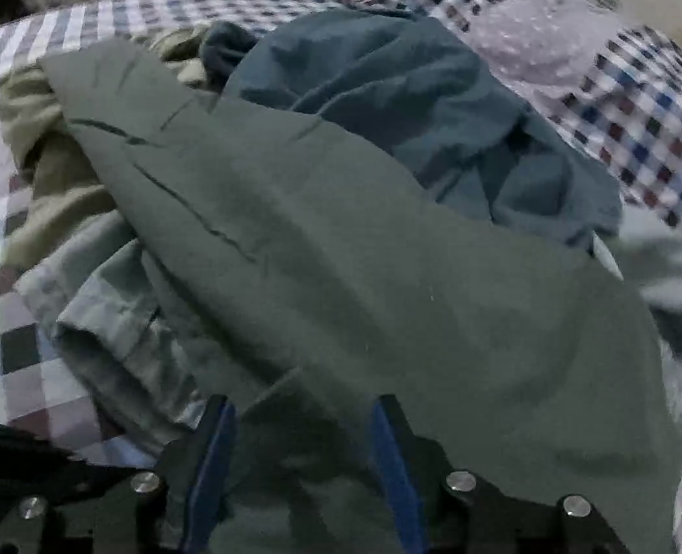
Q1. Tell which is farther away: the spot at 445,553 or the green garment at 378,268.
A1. green garment at 378,268

